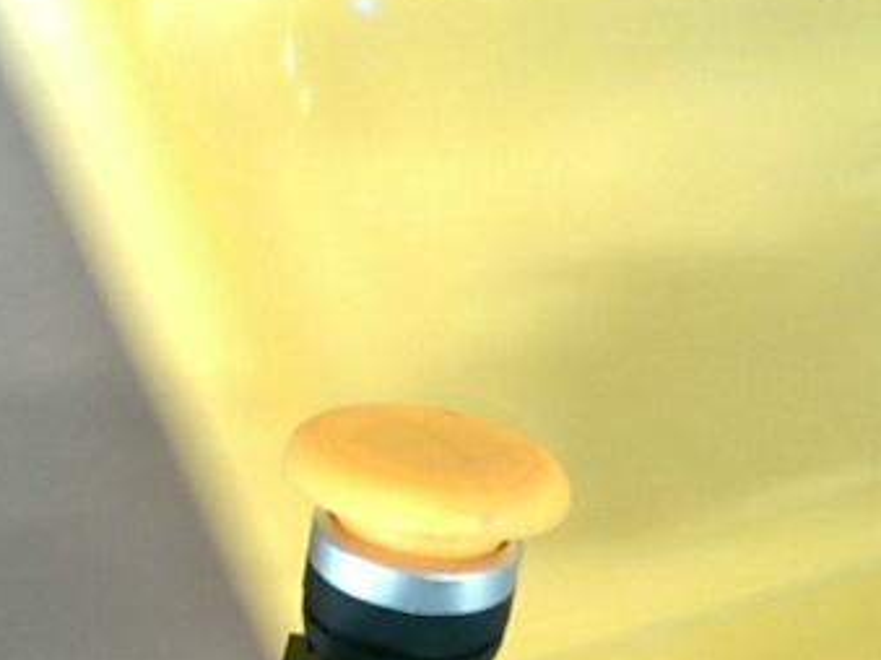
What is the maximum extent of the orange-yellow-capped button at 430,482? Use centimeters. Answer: ~3.9 cm
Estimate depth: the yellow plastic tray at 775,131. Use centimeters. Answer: ~23.3 cm
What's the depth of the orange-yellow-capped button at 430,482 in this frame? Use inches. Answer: ~5.3 in
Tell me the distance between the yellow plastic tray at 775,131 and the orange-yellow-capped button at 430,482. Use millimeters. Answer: ~145 mm
